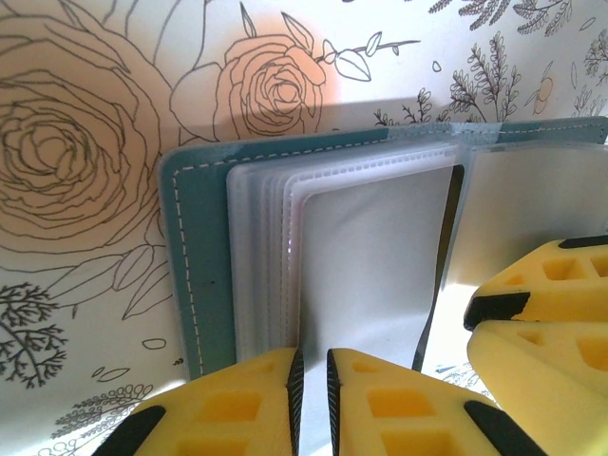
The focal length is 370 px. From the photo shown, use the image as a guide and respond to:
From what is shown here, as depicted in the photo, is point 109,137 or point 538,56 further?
point 538,56

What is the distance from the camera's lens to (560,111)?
0.514ft

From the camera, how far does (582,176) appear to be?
0.125 meters

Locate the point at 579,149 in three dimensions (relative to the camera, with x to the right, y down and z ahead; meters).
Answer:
(0.091, -0.026, 0.123)

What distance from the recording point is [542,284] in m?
0.110

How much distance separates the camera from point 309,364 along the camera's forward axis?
0.097 metres

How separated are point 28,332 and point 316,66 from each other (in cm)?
7.8

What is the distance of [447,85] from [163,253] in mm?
92

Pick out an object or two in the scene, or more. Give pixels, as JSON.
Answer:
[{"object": "clear sleeve", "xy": [370, 257]}]

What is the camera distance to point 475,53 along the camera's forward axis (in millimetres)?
111

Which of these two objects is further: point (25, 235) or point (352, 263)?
point (352, 263)

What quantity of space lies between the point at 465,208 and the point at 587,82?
0.343 ft

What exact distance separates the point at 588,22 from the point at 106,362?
0.197 m

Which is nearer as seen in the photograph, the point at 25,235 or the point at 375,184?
the point at 25,235

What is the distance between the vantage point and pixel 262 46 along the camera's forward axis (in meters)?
0.073

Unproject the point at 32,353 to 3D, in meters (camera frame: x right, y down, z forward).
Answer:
(-0.052, 0.024, 0.070)

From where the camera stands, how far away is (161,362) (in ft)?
0.286

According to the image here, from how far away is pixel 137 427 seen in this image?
0.191ft
